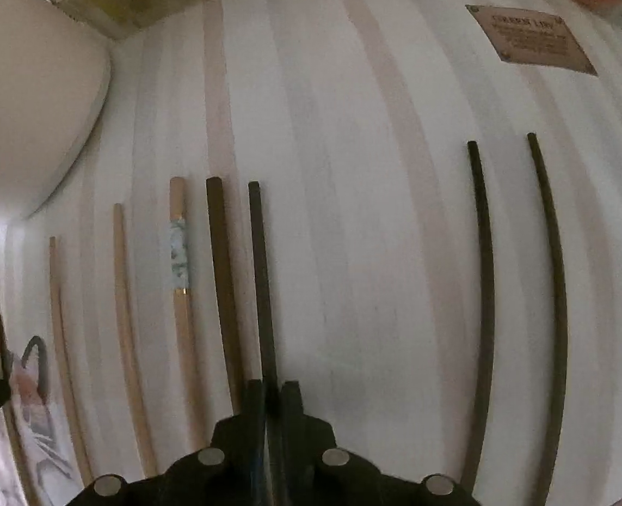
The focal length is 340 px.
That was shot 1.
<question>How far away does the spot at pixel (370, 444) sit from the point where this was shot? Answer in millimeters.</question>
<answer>111 millimeters</answer>
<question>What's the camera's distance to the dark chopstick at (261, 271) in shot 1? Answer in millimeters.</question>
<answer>130 millimeters</answer>
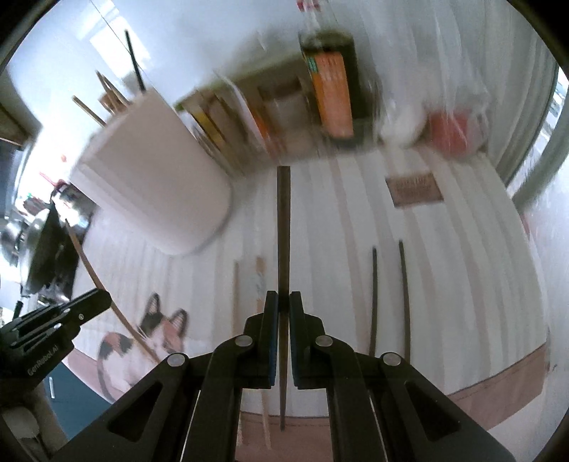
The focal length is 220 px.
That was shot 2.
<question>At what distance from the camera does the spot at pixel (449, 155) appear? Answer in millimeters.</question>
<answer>240 millimeters</answer>
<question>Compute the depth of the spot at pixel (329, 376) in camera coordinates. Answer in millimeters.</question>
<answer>61 millimeters</answer>
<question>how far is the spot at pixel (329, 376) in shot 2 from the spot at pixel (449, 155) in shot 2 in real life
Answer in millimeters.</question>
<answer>340 millimeters</answer>
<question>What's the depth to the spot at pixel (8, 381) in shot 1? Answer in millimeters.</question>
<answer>148 millimeters</answer>
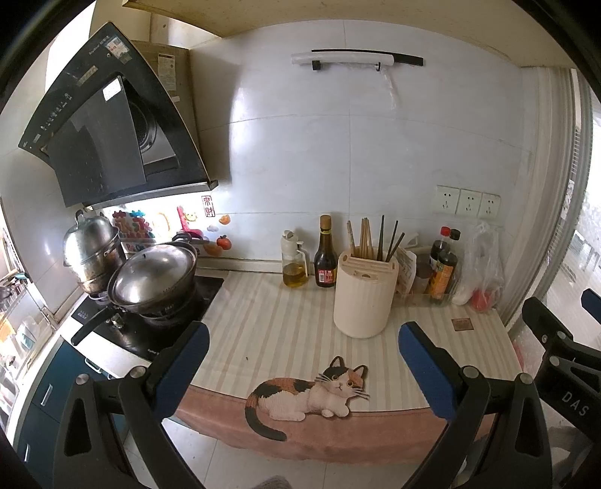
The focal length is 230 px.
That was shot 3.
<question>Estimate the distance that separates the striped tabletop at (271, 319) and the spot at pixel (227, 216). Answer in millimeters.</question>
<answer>374 millimeters</answer>
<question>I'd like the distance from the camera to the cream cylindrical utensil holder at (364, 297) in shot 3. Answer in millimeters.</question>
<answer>500 millimeters</answer>
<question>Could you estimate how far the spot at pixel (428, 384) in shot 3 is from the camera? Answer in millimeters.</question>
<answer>77 millimeters</answer>
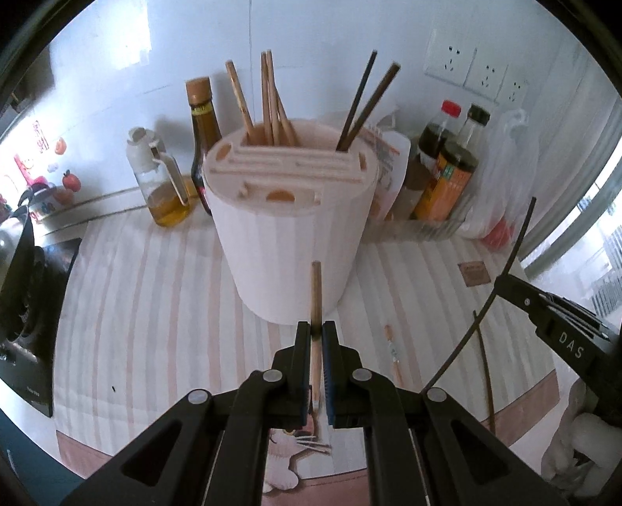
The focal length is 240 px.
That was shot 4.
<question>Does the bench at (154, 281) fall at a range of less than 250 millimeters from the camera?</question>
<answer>no</answer>
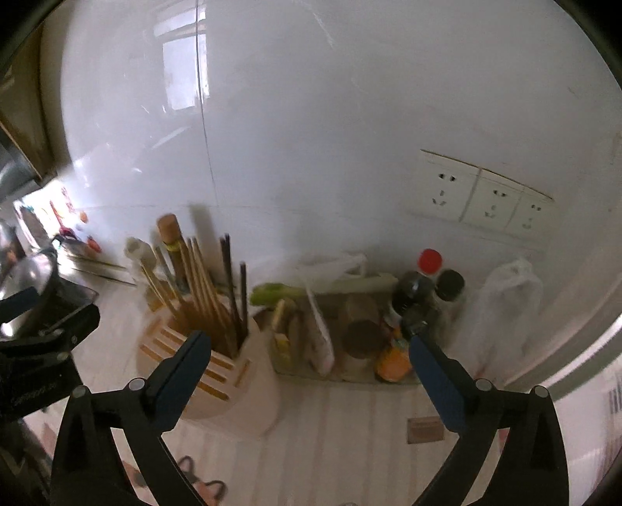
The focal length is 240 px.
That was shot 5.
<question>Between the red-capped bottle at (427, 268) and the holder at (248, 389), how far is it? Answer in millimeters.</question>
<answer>253 millimeters</answer>
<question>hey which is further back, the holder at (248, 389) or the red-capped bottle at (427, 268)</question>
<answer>the red-capped bottle</answer>
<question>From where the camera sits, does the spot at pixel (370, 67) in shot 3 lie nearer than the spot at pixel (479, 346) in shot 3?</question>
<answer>yes</answer>
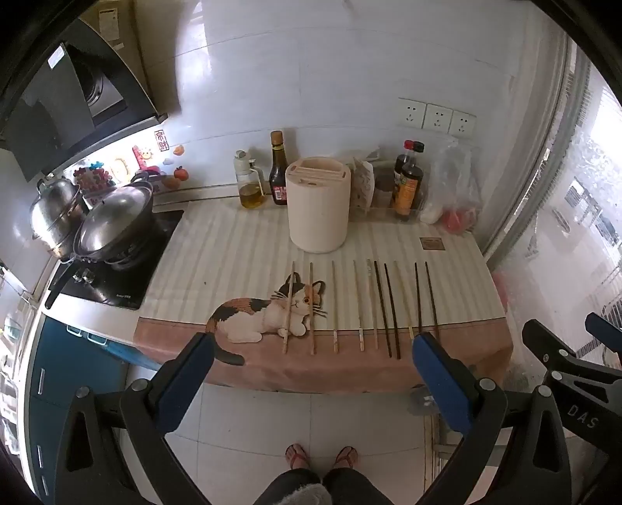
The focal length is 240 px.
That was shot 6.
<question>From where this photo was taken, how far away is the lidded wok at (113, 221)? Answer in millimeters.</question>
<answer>523 millimeters</answer>
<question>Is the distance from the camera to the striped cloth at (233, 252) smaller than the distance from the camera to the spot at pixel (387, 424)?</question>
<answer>yes</answer>
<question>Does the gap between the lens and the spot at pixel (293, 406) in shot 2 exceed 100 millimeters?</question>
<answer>yes</answer>
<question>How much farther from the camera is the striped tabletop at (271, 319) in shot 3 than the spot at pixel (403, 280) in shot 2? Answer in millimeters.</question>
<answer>447 millimeters</answer>
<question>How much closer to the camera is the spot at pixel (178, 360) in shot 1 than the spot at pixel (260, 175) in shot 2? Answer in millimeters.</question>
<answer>201 millimeters</answer>
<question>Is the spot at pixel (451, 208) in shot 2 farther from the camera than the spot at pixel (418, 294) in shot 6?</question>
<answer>no</answer>
